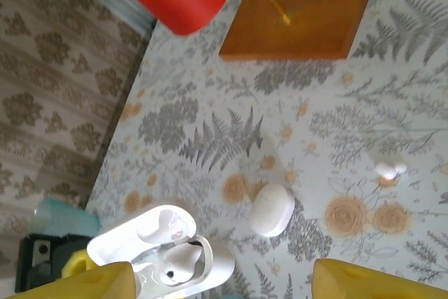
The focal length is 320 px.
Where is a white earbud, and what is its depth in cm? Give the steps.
Location: (180, 259)
Edges: (180, 244), (183, 282)
Size in the image = √((183 − 180)² + (282 − 244)²) = 38 px
Real size ≈ 1.6 cm
Depth = focal length × real size / size in the image = 320 × 1.6 / 38 = 13.5 cm
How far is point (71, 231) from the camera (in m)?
0.54
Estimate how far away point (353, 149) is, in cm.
34.1
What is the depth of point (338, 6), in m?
0.41
